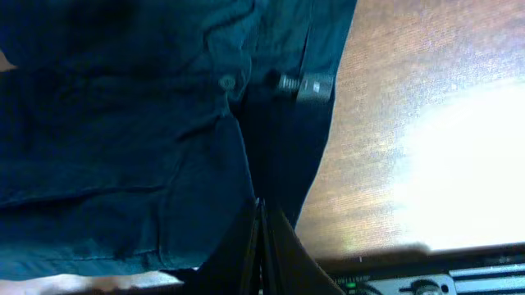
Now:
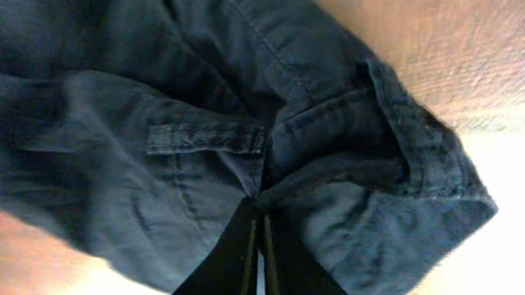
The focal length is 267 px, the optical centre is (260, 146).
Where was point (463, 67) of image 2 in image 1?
out of view
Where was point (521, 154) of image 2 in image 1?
out of view
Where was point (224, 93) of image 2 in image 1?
out of view
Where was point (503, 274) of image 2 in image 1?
[390, 39]
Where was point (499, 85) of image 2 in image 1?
out of view
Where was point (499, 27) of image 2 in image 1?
out of view
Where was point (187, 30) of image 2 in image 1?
out of view
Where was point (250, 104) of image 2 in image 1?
out of view
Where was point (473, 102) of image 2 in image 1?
out of view
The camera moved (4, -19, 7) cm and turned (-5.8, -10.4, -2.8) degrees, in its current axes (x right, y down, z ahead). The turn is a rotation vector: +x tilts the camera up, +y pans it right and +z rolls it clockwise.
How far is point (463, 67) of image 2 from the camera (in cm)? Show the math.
In image 1: out of view, so can't triangulate
Depth: about 12.5 cm
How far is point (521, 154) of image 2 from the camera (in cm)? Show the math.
In image 1: out of view, so can't triangulate
Depth: about 12.6 cm
